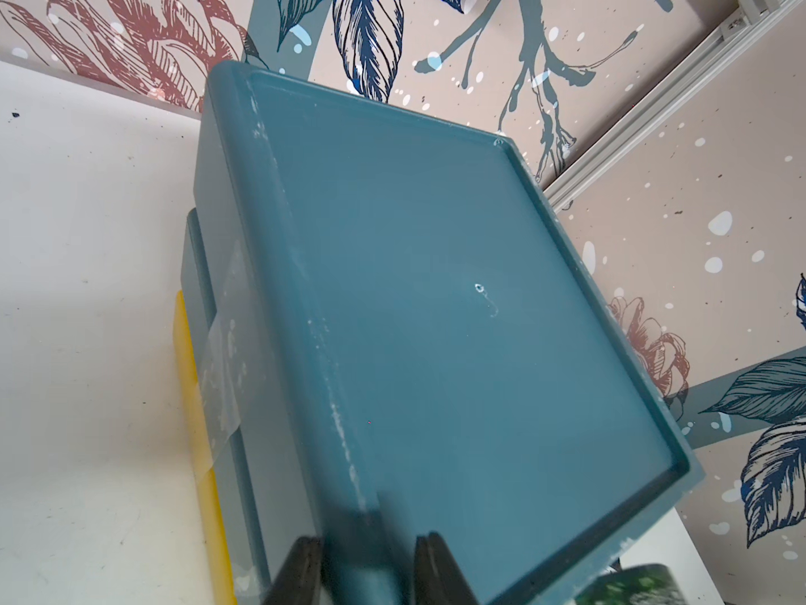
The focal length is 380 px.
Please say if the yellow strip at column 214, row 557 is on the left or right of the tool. left
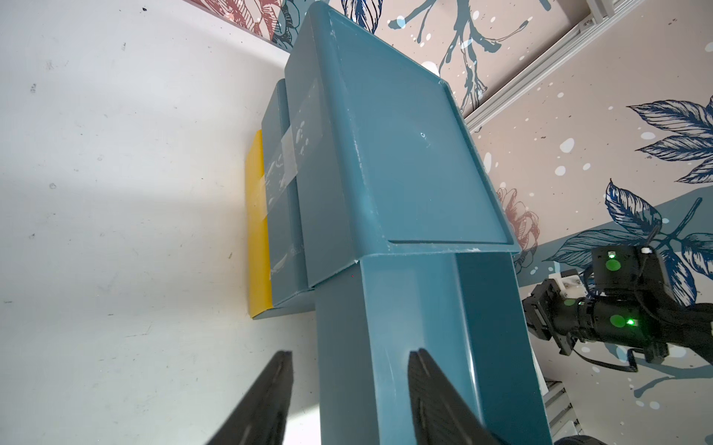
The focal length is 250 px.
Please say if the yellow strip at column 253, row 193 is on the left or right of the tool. left
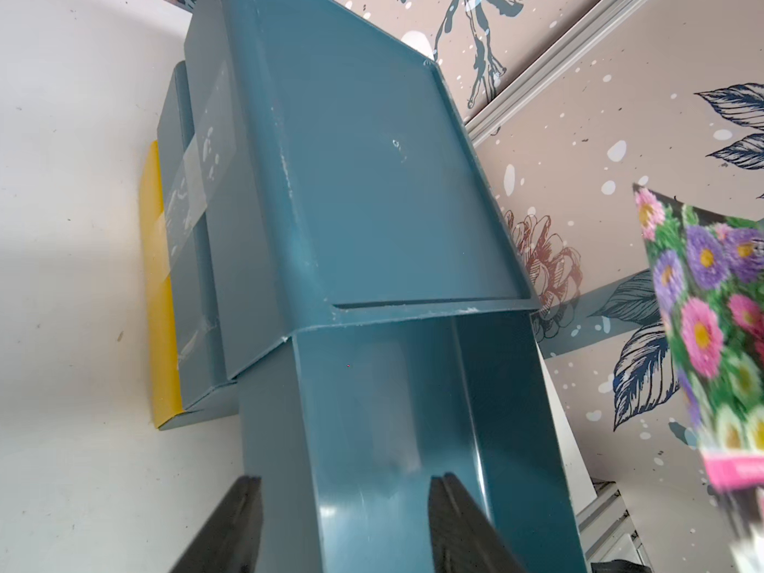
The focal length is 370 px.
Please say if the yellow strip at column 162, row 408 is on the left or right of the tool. left
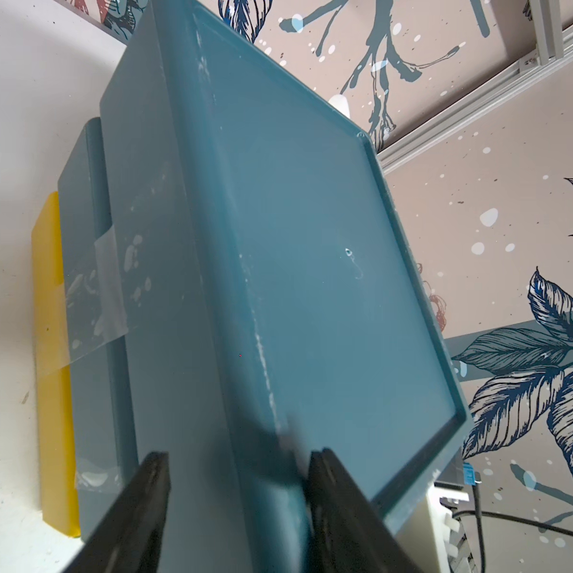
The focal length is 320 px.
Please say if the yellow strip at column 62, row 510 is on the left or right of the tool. left
